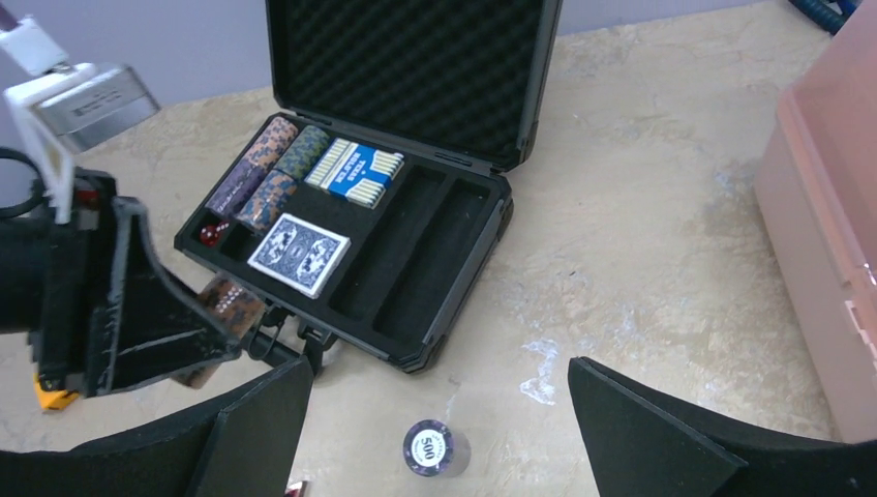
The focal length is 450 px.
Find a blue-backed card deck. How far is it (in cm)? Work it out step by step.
Pixel: (299, 254)
Edge pixels: (283, 281), (313, 225)
Size in the image = √((313 - 283)² + (281 - 225)²) = 64 px
True size ≈ 6.5 cm
Depth = focal length · true size / size in the image = 450 · 6.5 / 64 = 45.7 cm
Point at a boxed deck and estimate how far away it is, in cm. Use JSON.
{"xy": [356, 172], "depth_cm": 48.1}
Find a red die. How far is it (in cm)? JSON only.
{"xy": [210, 233], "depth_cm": 50.7}
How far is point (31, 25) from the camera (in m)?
0.202
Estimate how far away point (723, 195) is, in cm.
44.5
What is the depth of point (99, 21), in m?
0.596
